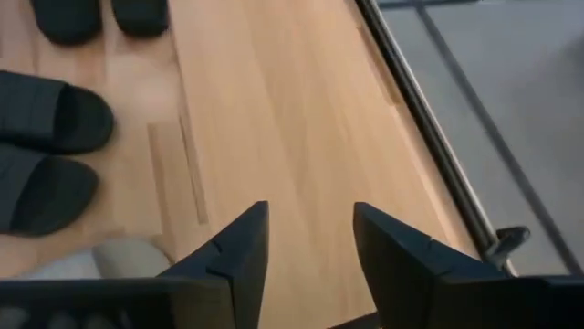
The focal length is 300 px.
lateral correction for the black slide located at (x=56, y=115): left
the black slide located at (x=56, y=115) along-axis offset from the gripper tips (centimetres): 25.9
